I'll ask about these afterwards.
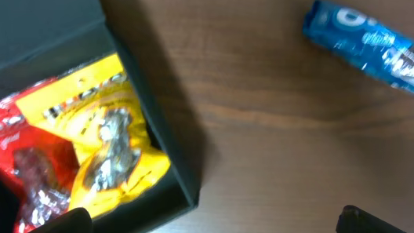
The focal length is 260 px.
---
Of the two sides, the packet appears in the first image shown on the right.
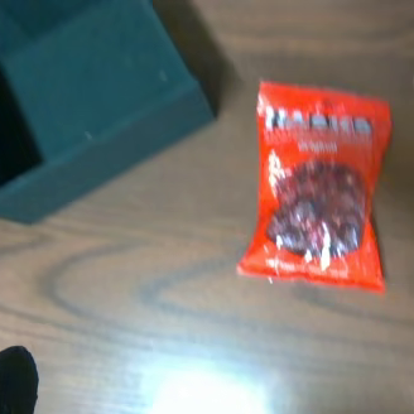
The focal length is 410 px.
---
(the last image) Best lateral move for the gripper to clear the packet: left.
